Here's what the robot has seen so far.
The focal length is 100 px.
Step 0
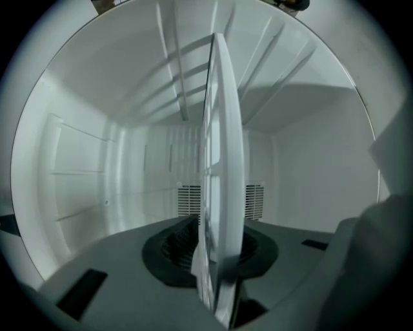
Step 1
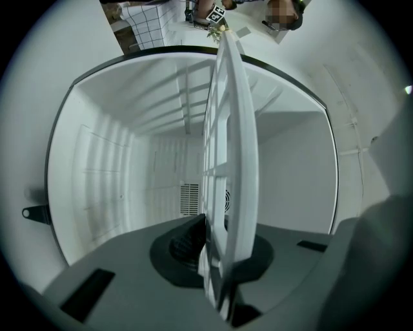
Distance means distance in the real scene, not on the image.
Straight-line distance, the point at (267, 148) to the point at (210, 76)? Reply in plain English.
roughly 230 mm
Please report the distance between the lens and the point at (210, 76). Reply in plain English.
Its depth is about 90 mm.
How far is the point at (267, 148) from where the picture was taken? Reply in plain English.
Its depth is about 242 mm.
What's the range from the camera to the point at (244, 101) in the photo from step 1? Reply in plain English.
Around 43 mm.
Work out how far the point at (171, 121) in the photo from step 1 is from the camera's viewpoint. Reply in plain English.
I'd estimate 185 mm.
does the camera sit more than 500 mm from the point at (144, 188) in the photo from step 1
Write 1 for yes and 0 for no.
0
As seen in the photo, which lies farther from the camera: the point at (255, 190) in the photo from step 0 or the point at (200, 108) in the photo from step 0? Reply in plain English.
Probably the point at (255, 190) in the photo from step 0.
